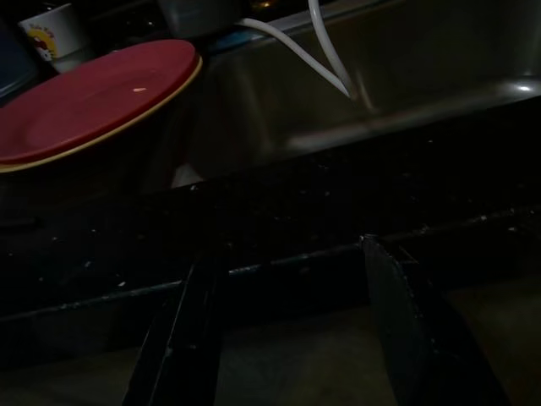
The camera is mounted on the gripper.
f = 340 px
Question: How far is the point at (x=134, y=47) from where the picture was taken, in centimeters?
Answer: Close to 39.3 cm.

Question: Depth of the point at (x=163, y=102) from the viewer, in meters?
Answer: The depth is 0.262 m.

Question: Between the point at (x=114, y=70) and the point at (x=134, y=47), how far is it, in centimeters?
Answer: They're about 3.5 cm apart.

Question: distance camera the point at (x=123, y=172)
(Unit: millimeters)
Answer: Its depth is about 240 mm.

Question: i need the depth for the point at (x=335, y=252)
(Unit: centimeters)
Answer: I'd estimate 11.8 cm.

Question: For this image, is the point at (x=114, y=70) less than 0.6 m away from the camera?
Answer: Yes

